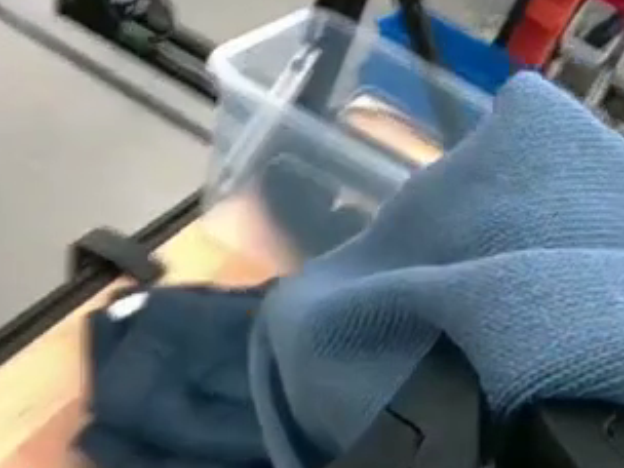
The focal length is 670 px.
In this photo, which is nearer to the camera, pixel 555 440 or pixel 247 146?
pixel 555 440

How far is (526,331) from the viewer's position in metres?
0.076

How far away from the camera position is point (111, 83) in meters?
2.246

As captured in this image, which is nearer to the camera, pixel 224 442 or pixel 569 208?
pixel 569 208

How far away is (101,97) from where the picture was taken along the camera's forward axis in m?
2.163

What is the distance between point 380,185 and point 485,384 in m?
0.357

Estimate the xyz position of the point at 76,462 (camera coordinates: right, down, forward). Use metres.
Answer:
(-0.126, 0.125, 0.382)

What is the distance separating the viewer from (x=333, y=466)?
0.205 feet

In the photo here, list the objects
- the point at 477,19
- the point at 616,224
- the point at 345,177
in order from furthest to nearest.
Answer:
the point at 477,19, the point at 345,177, the point at 616,224

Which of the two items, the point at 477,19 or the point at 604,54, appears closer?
the point at 604,54

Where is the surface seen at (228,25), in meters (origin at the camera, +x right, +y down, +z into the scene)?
(-0.328, -0.859, 2.820)

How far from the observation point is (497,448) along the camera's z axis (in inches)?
3.34

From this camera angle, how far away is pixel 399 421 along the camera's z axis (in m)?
0.070

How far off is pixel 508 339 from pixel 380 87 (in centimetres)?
54.0

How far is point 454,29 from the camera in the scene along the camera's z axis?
254.8cm

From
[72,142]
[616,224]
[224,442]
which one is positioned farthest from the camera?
[72,142]

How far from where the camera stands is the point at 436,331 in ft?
0.298

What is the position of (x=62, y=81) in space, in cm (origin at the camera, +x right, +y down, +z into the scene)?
(-74.9, -46.8, 216.6)

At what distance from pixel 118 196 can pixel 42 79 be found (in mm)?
567

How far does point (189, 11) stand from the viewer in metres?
2.799

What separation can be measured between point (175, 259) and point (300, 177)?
12.1 cm

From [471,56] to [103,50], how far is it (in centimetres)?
131.1

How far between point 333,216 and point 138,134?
1695 mm
